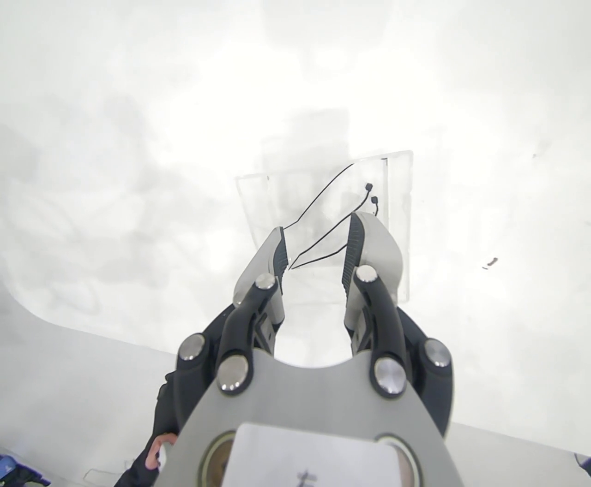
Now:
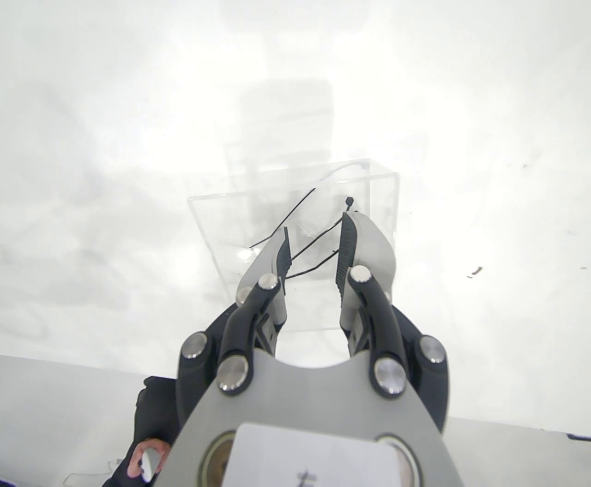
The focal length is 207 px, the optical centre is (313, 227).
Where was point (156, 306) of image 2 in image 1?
[191, 286]
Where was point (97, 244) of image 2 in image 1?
[149, 226]
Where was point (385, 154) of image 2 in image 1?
[401, 147]
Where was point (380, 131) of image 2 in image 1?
[396, 126]
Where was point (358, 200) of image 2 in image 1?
[377, 187]
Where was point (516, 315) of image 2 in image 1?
[535, 310]
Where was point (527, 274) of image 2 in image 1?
[544, 266]
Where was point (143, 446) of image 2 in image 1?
[161, 439]
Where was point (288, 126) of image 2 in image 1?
[316, 123]
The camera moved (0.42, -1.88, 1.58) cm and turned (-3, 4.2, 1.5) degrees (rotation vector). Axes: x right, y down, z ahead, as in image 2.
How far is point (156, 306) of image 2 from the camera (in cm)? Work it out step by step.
In image 1: (191, 286)
Lens distortion: small
Corrected for the turn = (191, 286) rotated by (3, -4.2, -1.5) degrees = (173, 280)
Parallax in y = 280 - 306 = -26 px
Pixels from centre = 280 - 227 = 53 px
Depth = (focal length · move down - pixels from centre · move ahead) / parallax = (207 · (-1.88) - 53 · 1.58) / (-26) = (-389.16 - 83.74) / (-26) = -472.9 / (-26) = 18.2 cm
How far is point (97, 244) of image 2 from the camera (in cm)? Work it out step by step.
In image 1: (149, 226)
Lens distortion: small
Corrected for the turn = (149, 226) rotated by (3, -4.2, -1.5) degrees = (122, 220)
Parallax in x = 122 - 97 = 25 px
Pixels from centre = 122 - 313 = -191 px
Depth = (focal length · move right - pixels from centre · move ahead) / parallax = (207 · 0.42 - (-191) · 1.58) / 25 = (86.94 - (-301.78)) / 25 = 388.72 / 25 = 15.5 cm
